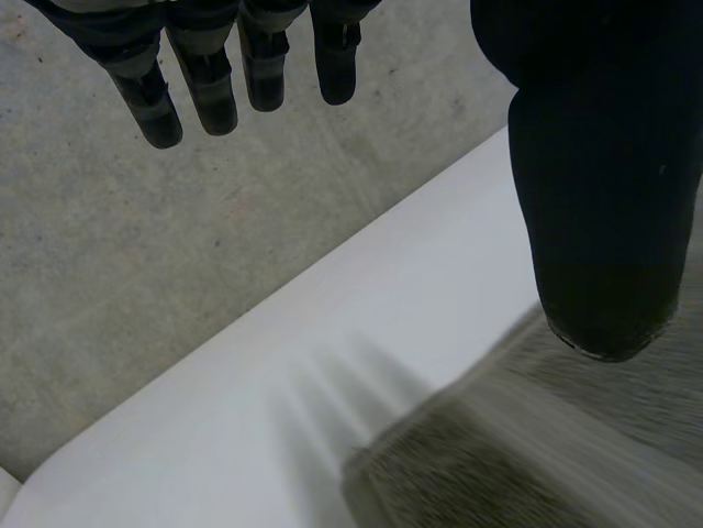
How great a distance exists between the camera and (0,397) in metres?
0.510

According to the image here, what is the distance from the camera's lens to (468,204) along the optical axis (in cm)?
52.0

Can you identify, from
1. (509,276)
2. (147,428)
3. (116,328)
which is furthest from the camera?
(116,328)

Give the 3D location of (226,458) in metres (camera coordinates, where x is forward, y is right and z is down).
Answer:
(0.345, -0.101, 0.153)

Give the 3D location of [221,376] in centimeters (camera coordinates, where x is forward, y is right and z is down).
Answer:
(47.3, -14.4, 12.0)

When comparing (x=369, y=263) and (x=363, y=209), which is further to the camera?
(x=363, y=209)

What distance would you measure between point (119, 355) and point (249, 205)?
0.843 feet

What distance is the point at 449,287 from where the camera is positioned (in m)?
0.385

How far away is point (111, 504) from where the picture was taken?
37.2 centimetres

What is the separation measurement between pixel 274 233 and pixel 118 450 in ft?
1.032

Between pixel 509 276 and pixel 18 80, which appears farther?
pixel 18 80

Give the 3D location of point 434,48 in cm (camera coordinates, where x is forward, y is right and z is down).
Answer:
(64.5, 12.3, -32.9)

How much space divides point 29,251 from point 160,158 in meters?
0.184

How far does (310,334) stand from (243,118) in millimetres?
303

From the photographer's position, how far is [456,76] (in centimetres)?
66.7

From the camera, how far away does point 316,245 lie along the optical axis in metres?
0.625

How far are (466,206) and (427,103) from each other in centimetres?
22.5

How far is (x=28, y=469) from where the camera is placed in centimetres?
52.4

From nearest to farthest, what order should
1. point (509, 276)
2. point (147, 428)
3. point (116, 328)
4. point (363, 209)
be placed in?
point (509, 276)
point (147, 428)
point (116, 328)
point (363, 209)

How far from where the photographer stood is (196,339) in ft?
1.909

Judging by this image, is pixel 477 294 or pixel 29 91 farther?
pixel 29 91

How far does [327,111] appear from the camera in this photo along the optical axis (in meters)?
0.601

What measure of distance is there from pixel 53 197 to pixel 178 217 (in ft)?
0.451
